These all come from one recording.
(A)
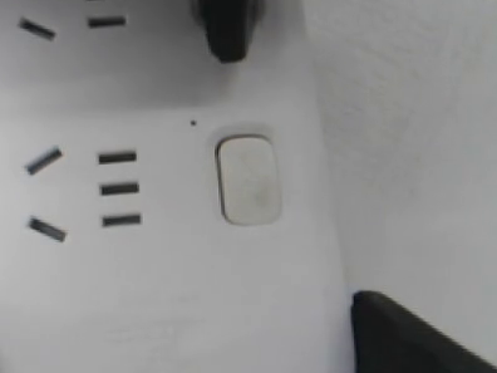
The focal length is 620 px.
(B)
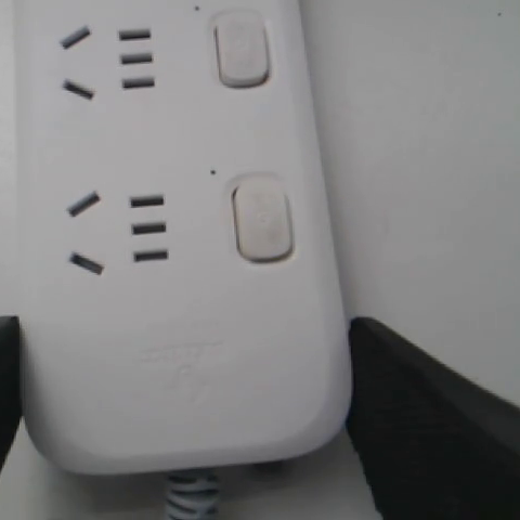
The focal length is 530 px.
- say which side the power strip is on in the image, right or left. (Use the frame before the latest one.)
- Left.
